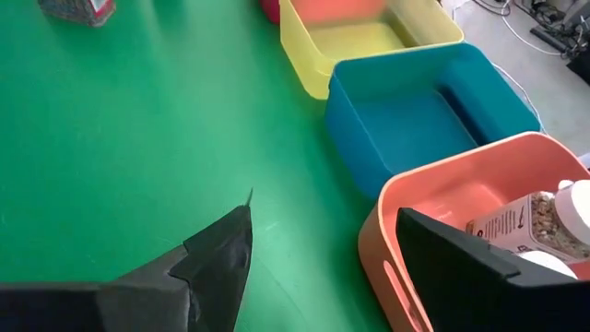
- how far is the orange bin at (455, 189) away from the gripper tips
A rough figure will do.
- 25 centimetres
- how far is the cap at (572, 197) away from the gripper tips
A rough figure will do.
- 19 centimetres
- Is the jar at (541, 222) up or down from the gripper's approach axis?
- down
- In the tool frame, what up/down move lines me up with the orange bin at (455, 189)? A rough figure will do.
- down: 7 centimetres
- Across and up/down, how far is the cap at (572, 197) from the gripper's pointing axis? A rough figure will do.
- right: 17 centimetres, down: 3 centimetres
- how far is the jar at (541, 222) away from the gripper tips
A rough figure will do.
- 20 centimetres
